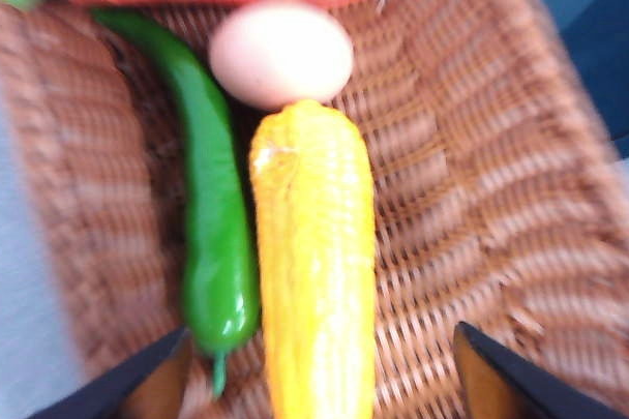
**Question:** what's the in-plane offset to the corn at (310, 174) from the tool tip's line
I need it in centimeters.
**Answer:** The horizontal and vertical correction to target the corn at (310, 174) is 0.6 cm left and 2.6 cm up.

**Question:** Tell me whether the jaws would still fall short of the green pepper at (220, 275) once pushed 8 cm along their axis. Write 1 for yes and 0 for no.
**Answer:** 0

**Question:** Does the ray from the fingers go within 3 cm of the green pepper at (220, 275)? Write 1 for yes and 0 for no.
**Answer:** 0

